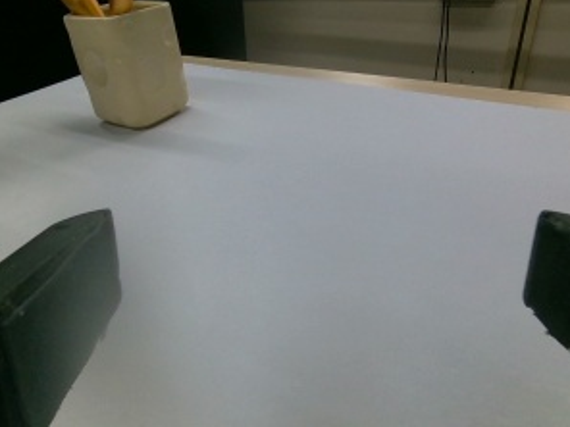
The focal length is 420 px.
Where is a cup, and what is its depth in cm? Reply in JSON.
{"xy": [126, 45], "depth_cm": 37.4}
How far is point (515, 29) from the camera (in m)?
1.263
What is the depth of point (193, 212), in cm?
28.8
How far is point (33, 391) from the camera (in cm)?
6.2
